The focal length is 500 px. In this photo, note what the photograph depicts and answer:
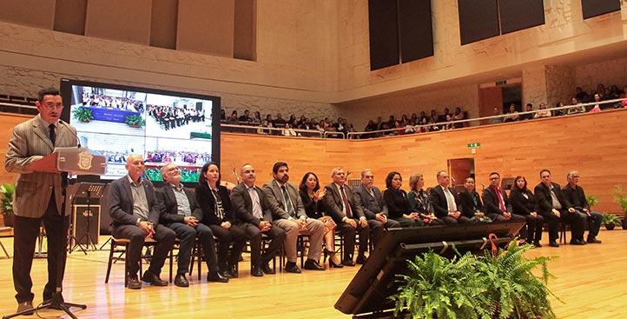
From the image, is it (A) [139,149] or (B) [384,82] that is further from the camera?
(B) [384,82]

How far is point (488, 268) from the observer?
249 cm

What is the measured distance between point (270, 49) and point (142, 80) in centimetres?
455

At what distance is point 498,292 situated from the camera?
2.40 metres

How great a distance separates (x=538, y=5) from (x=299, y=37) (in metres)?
7.93

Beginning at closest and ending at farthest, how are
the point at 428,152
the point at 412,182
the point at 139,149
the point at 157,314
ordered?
the point at 157,314 < the point at 412,182 < the point at 139,149 < the point at 428,152

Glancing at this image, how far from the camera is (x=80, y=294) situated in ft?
13.3

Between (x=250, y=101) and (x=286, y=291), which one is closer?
(x=286, y=291)

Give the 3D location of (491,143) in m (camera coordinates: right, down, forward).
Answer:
(4.71, -0.41, 13.18)

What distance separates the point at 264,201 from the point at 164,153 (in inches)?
234

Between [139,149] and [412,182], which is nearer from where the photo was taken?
[412,182]

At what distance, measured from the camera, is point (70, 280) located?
482cm

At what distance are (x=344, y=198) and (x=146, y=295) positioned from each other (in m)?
2.95

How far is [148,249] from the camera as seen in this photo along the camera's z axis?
6066 mm

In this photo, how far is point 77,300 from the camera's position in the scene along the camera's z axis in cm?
378

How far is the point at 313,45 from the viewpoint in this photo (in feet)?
58.6

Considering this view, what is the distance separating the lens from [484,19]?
13977 mm

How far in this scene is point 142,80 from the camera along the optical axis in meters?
14.4

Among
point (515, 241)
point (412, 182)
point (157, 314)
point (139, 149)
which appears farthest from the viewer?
point (139, 149)

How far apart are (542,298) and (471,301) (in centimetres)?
48

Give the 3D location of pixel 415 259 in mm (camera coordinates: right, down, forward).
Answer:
(490, 479, 2383)

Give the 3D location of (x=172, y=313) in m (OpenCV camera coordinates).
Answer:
(-0.92, 1.00, 3.22)

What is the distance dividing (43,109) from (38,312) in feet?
4.42
